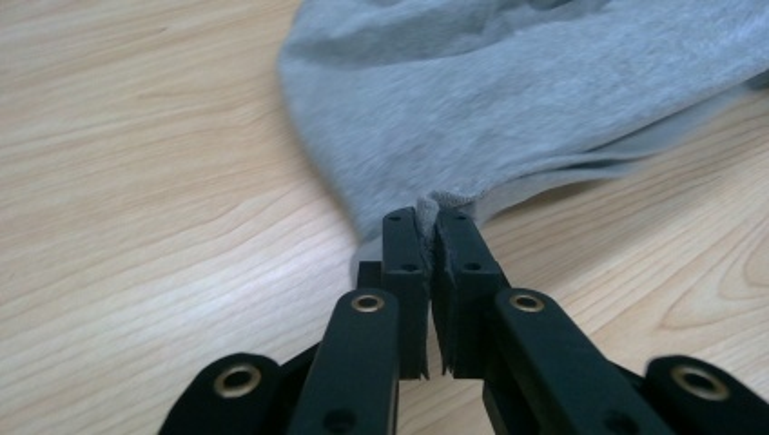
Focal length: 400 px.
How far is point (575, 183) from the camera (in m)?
0.191
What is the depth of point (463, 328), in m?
0.082
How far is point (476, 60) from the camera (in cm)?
20.2
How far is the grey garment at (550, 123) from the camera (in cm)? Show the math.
True span ≈ 20.2 cm
Endpoints: (294, 123), (695, 123)
Span in pixels = 695 - 294 = 401 px
Depth = focal length * true span / span in pixels = 400 * 20.2 / 401 = 20.1 cm
